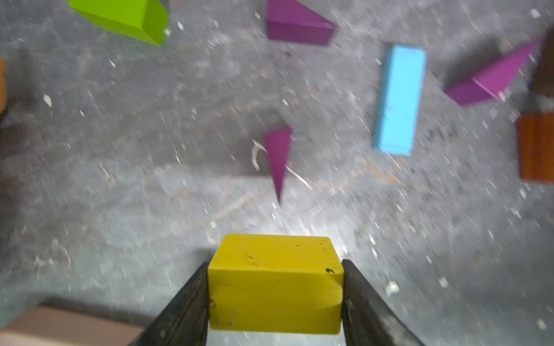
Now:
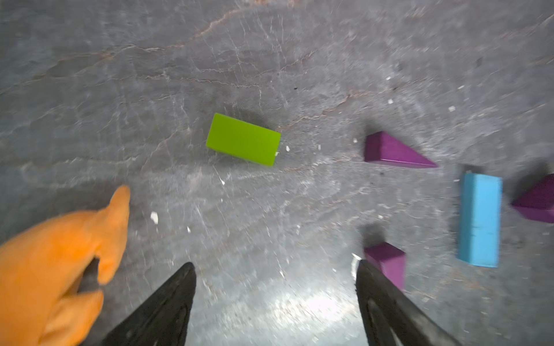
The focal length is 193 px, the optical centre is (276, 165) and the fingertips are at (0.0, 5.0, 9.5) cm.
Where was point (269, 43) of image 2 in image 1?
out of view
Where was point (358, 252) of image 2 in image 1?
[259, 139]
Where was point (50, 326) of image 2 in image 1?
out of view
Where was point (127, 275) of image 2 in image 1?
[28, 156]
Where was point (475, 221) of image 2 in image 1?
[388, 100]
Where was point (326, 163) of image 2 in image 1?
[224, 43]
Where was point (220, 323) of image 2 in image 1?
[119, 204]
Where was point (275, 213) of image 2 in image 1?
[169, 97]
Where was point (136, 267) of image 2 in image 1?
[35, 149]
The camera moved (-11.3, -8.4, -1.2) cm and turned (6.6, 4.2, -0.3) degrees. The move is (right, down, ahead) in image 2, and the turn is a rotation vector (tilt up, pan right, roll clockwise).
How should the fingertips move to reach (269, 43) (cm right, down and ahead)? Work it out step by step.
Same point in image 1: out of view, so can't triangulate
Estimated depth: about 20.0 cm
Right of the camera: about -0.7 cm
Down from the camera: about -11.9 cm
Offset = (right, down, depth) - fingertips = (-0.7, -11.9, 20.0) - (0.0, 5.0, 9.5) = (-0.7, -16.9, 10.5) cm
If I closed now, would that point be between the fingertips? no
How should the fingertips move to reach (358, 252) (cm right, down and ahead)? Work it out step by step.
Same point in image 1: (259, 139)
Lens distortion: small
With the camera's turn undone = (259, 139) rotated by (-6.6, -4.2, 0.3) degrees = (245, 161)
Shift in x = 245 - 358 = -113 px
Pixels from centre = 245 - 276 = -31 px
Depth = (focal length * move right - pixels from centre * move ahead) / shift = (193 * (-11.3) - (-31) * (-1.2)) / (-113) = (-2180.9 - 37.2) / (-113) = -2218.1 / (-113) = 19.6 cm
Right of the camera: about 8.4 cm
Down from the camera: about 8.2 cm
Offset = (right, down, depth) - fingertips = (8.4, 8.2, 19.6) - (0.0, 5.0, 9.5) = (8.4, 3.2, 10.1) cm
If I closed now, would that point be between the fingertips? no
